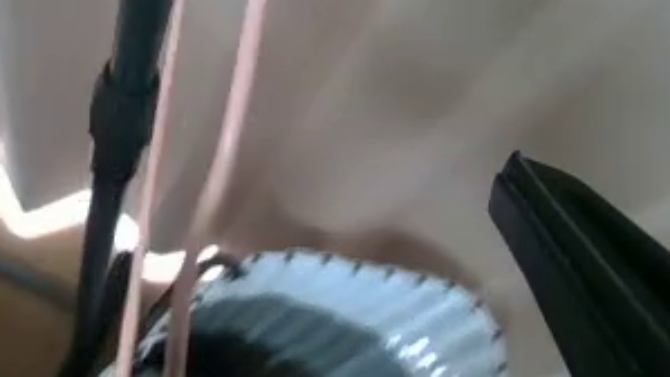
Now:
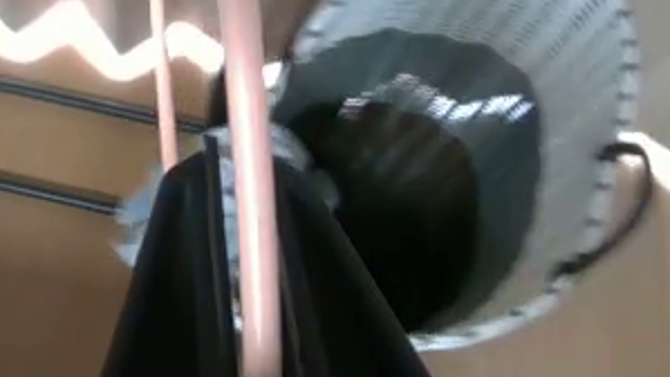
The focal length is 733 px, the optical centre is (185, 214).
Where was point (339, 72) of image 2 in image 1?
[226, 311]
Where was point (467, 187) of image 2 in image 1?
out of view
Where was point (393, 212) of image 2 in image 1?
out of view
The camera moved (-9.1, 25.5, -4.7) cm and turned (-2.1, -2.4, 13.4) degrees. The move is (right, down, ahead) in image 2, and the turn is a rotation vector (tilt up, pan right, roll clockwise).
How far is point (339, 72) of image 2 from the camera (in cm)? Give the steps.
Same point in image 1: (226, 311)
Lens distortion: small
With the camera's turn undone = (226, 311) rotated by (2.1, 2.4, -13.4) degrees = (275, 269)
Shift in y = 269 − 72 = 197 px
Pixels from centre = 269 − 214 = 55 px
Depth = (focal length × move down − pixels from centre × move ahead) / shift = (733 × 25.5 − 55 × (-4.7)) / 197 = (18691.5 − (-258.5)) / 197 = 18950 / 197 = 96.2 cm
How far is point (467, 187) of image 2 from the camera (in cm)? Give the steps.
Same point in image 1: out of view, so can't triangulate
Estimated depth ≈ 99.7 cm
